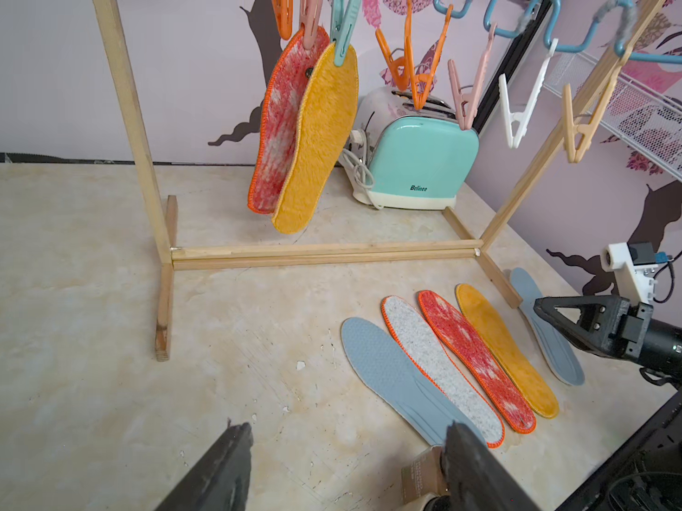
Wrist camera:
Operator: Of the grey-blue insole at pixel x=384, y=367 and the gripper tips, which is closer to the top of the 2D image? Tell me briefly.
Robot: The grey-blue insole at pixel x=384, y=367 is nearer the top of the 2D image than the gripper tips.
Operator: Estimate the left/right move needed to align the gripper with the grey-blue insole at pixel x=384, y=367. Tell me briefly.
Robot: About 5.8 centimeters to the right.
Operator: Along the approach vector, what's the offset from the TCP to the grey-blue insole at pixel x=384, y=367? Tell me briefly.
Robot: It's 26.5 centimeters.
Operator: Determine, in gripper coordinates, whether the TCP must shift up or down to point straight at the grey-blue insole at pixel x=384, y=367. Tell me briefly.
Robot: Shift down.
